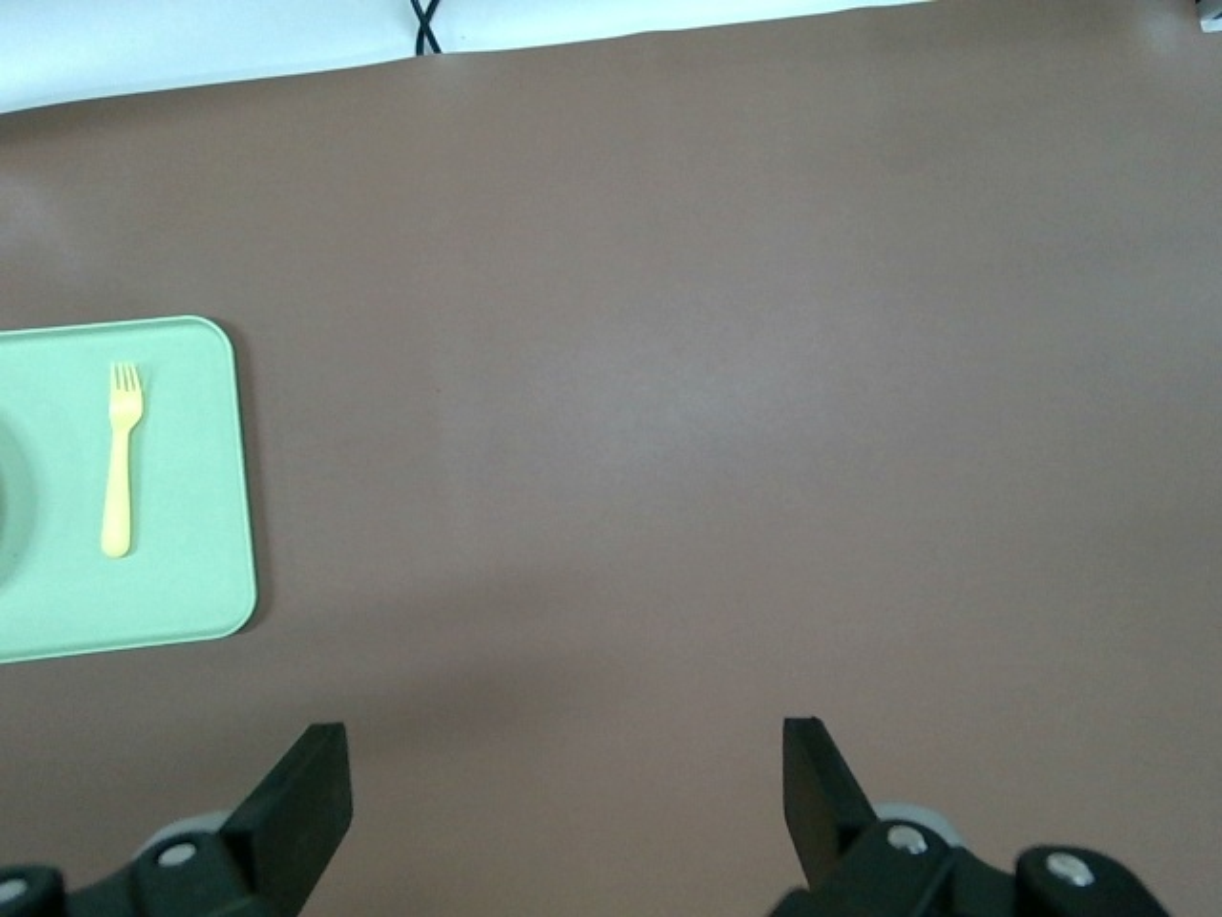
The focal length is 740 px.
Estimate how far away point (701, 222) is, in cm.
64.0
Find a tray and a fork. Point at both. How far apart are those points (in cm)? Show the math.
Tray: at (189, 575), depth ≈ 60.2 cm
Fork: at (123, 459), depth ≈ 60.0 cm
Difference in the image plane ≈ 11.0 cm
Depth difference = 60.2 - 60.0 = 0.2 cm
Total distance = √(difference in the image plane² + depth difference²) = √(11.0² + 0.2²) = 11.0 cm
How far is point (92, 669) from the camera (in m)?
0.598
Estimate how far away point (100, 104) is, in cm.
61.2
